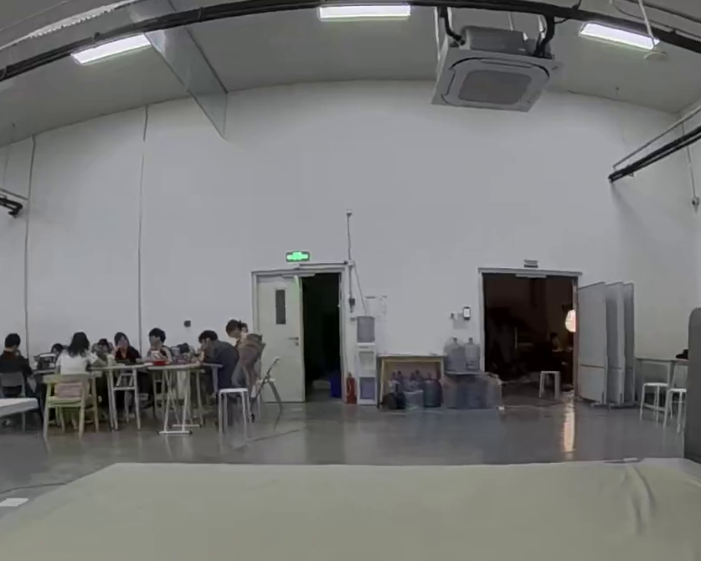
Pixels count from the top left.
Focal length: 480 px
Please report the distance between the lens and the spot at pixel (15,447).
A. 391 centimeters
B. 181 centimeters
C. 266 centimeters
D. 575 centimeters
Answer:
A. 391 centimeters
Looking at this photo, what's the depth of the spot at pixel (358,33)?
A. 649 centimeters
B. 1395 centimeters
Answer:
A. 649 centimeters
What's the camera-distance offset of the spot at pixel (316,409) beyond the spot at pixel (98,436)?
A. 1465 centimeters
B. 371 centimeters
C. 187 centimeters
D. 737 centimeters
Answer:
C. 187 centimeters
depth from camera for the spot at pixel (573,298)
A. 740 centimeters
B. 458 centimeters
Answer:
A. 740 centimeters
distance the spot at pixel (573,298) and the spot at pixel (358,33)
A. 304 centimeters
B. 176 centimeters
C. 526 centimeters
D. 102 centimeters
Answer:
C. 526 centimeters
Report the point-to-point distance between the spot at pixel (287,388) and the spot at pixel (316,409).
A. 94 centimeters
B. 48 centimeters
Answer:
A. 94 centimeters
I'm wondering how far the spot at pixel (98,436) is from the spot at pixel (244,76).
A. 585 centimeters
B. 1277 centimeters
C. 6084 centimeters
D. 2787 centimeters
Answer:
A. 585 centimeters
